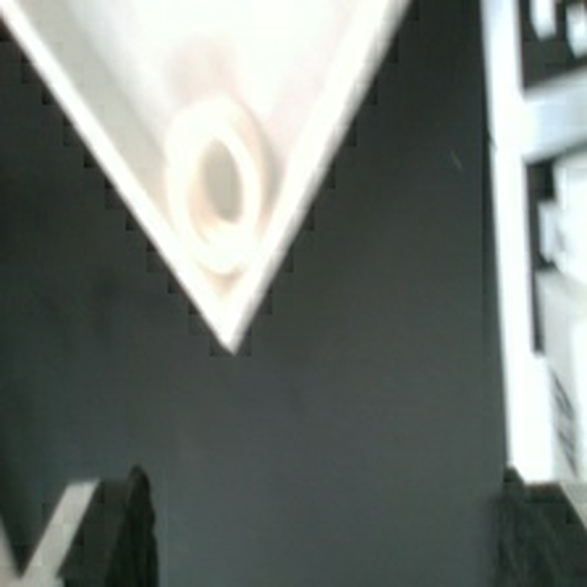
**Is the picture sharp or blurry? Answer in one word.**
Blurry

**What's the distance to the point located at (514,250) from the camera position, in mm?**
171 mm

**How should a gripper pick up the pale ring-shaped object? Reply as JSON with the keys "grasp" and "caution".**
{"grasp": "Close the fingers gently on opposite sides of the ring, or pinch one part of its rim if there is room.", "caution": "Avoid bumping the walls of the container around it and don't squeeze hard."}

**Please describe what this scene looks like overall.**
A dark, plain surface fills most of the view, with the corner of a white container pointing down from the top and a pale ring inside it. White structures run along the right edge, and dark gripper fingers show at the bottom corners.

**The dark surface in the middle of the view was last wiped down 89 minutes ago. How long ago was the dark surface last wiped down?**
89 minutes ago

